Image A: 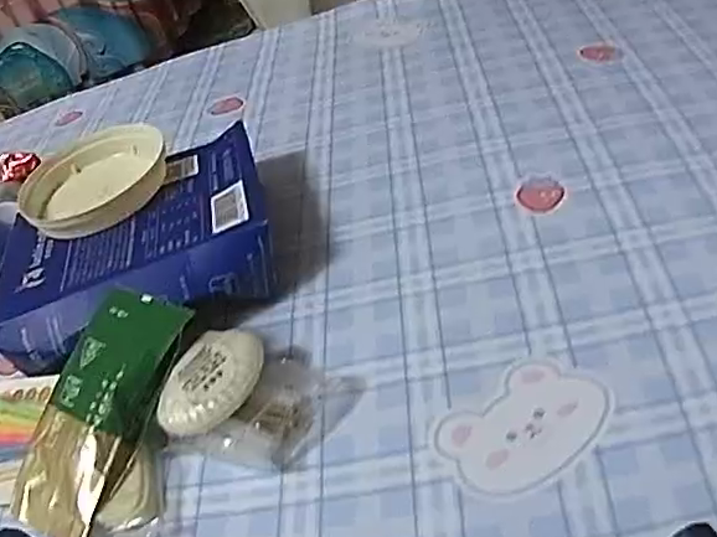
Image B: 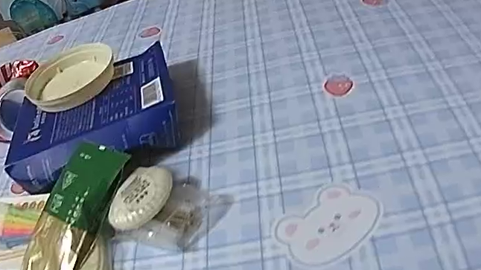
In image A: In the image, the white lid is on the left.
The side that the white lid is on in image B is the left.
